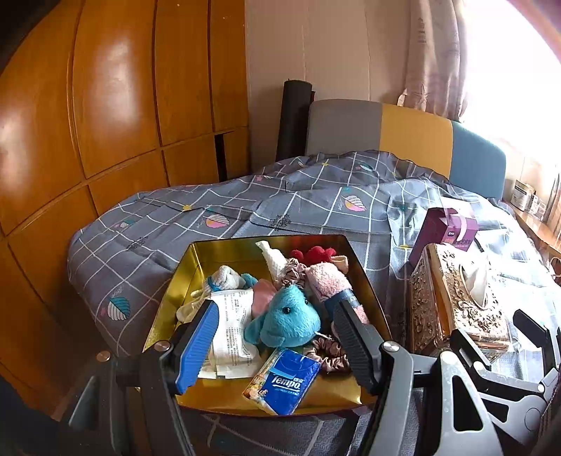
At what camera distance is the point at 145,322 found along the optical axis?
0.927ft

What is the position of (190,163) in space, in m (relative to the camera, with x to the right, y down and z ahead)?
(-0.436, -0.420, 0.998)

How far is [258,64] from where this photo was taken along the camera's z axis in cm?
107.9

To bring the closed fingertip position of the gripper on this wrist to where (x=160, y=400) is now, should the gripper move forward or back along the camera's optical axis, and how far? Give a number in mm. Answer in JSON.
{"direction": "back", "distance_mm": 85}

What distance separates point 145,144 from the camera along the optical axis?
2.344 feet

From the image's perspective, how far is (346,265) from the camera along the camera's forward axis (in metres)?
0.303

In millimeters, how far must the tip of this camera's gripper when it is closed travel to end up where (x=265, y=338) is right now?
115

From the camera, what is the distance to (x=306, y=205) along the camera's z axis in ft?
1.799

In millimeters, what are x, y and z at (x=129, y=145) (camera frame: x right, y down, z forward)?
(-579, -395, 642)

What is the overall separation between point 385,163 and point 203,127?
93.4 centimetres

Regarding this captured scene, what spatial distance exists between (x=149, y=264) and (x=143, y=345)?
0.636 feet

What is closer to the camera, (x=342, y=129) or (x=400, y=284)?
(x=400, y=284)

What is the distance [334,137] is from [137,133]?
2.983 feet

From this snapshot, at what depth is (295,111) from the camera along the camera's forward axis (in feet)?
3.402

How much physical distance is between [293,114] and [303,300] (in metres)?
1.131

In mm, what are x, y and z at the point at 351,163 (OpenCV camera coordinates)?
(294, -314, 758)

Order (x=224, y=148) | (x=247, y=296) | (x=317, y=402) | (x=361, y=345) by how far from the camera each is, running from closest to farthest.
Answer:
(x=361, y=345) → (x=317, y=402) → (x=247, y=296) → (x=224, y=148)

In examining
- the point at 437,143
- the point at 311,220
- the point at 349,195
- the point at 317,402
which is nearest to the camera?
the point at 317,402

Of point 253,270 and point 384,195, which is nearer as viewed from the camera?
point 253,270

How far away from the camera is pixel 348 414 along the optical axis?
168mm

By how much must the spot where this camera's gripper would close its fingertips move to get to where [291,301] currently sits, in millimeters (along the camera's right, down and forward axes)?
(19, 28, 102)

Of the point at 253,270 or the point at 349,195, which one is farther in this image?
the point at 349,195

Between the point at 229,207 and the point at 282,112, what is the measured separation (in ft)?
2.896

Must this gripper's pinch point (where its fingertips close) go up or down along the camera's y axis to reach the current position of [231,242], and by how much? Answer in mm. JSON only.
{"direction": "up", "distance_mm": 39}

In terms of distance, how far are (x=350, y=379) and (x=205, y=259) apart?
310 millimetres

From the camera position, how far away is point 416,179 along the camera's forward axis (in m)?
0.644

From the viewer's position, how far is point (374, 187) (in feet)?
1.874
